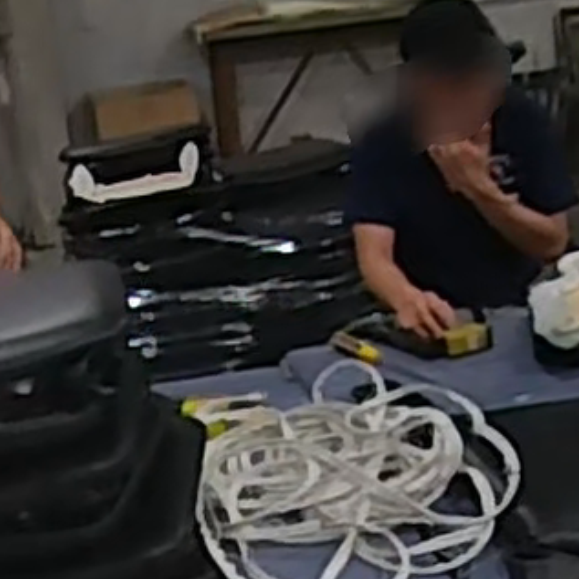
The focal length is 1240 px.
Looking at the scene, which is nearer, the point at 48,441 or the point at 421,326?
the point at 48,441

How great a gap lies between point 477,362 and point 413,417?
1.201ft

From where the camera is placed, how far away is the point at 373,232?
96.00 inches

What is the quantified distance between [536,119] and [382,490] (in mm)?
1150

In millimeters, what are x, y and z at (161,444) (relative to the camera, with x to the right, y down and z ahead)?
(-151, 183, 1450)

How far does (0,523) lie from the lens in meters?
1.27

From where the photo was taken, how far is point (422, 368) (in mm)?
2102

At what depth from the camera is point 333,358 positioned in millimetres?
2091

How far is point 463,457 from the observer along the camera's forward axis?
160.1 centimetres

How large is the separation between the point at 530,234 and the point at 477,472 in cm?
104.9

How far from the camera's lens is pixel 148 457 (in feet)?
4.58

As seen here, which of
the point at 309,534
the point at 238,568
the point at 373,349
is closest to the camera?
the point at 238,568

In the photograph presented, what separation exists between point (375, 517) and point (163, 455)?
307 mm

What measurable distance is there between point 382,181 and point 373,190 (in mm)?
29

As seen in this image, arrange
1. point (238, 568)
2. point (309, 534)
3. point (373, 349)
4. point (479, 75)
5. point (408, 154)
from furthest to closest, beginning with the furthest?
1. point (408, 154)
2. point (479, 75)
3. point (373, 349)
4. point (309, 534)
5. point (238, 568)

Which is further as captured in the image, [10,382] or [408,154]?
[408,154]

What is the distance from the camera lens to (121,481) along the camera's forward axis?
1.33 metres

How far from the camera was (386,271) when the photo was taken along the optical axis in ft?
7.71

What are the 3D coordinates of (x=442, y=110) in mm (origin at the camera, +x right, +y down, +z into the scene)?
(300, -348, 2494)

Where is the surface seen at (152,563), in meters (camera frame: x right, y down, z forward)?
(-0.152, 0.304, 1.350)

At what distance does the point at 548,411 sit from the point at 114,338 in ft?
2.73

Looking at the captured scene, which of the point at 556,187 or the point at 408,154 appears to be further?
the point at 408,154

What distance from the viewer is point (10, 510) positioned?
125.8cm
